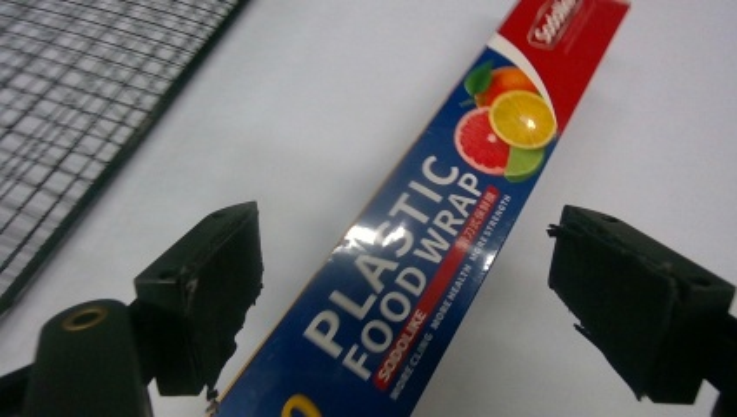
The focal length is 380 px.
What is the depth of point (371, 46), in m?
0.253
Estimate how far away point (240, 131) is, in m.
0.222
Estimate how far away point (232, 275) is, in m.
0.083
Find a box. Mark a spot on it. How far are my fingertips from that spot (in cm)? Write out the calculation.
Where the fingertips would meet: pixel (397, 230), depth ≈ 11.2 cm
Box: pixel (345, 362), depth ≈ 12.0 cm
Forward = object depth - fingertip depth = 12.0 - 11.2 = 0.8 cm
Right of the fingertips ≈ -1.6 cm
Down from the fingertips ≈ 4.3 cm
Straight-line distance = √(forward² + right² + down²) = √(0.8² + (-1.6)² + 4.3²) = 4.7 cm
